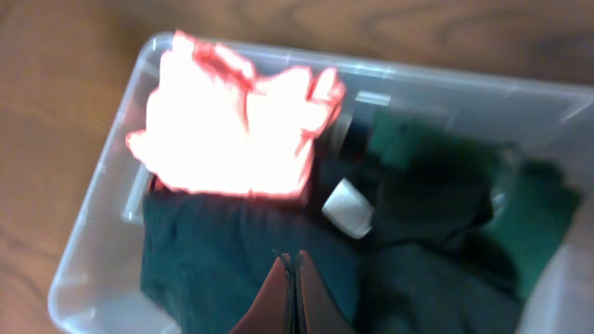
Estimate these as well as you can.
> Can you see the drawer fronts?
no
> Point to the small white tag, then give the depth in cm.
(348, 206), 19.8 cm
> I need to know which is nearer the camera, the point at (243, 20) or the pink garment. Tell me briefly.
The closer one is the pink garment.
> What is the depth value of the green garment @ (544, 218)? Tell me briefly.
The depth is 19.6 cm.
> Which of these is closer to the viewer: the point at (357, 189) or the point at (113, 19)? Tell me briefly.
The point at (357, 189), I think.
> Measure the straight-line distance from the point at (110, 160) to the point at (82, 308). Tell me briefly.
Around 13.4 cm, point to point.
